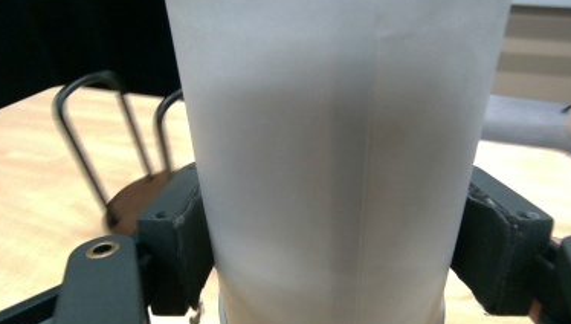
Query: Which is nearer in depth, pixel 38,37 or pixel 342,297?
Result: pixel 342,297
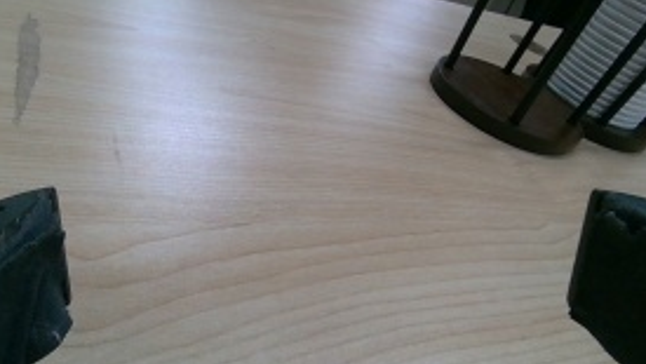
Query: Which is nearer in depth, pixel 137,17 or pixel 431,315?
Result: pixel 431,315
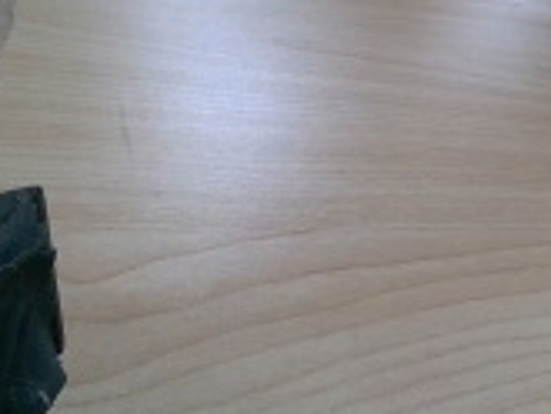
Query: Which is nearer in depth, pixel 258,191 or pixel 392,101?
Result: pixel 258,191
